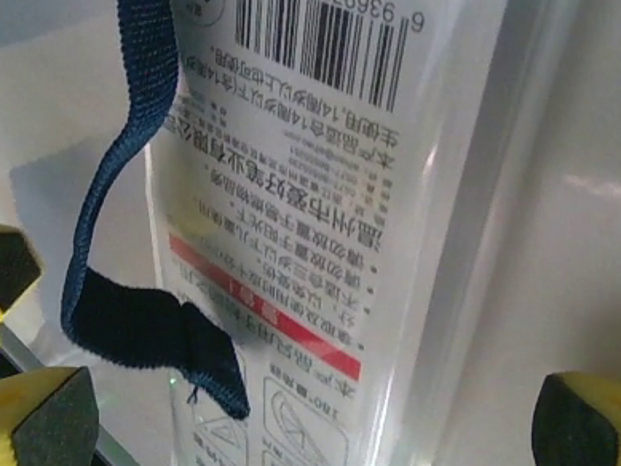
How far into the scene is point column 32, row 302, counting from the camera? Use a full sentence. From where the picture was taken, point column 32, row 302 is about 28.7 cm away.
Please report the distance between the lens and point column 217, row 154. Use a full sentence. From where the picture was taken, point column 217, row 154 is about 11.9 cm away.
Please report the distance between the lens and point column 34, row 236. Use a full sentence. As far as I can tell, point column 34, row 236 is 24.2 cm from the camera.
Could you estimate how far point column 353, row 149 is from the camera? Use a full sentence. Measured from the camera, point column 353, row 149 is 9.6 cm away.
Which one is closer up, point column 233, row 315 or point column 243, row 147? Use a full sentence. For point column 233, row 315 versus point column 243, row 147, closer to the camera is point column 243, row 147.
